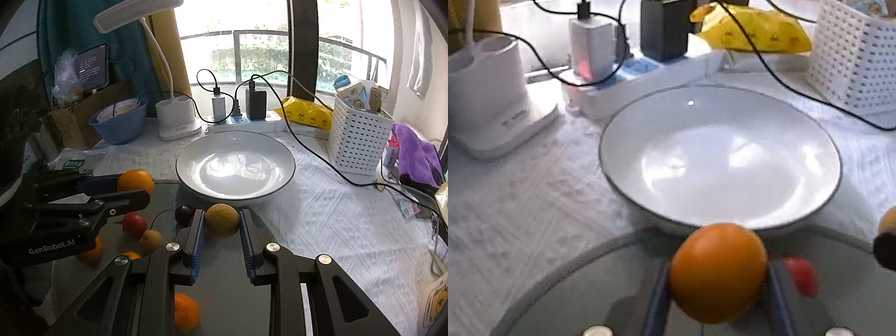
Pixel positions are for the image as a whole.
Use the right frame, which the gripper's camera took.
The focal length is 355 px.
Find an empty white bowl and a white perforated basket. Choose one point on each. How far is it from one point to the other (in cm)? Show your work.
Empty white bowl: pixel (721, 157), depth ≈ 28.2 cm
White perforated basket: pixel (863, 59), depth ≈ 31.8 cm
Gap across the image ≈ 17.7 cm
Depth gap = 31.8 − 28.2 = 3.6 cm
Total distance = √(gap across the image² + depth gap²) = √(17.7² + 3.6²) = 18.1 cm
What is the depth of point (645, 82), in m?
0.334
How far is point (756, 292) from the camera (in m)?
0.113
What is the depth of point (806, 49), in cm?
41.4
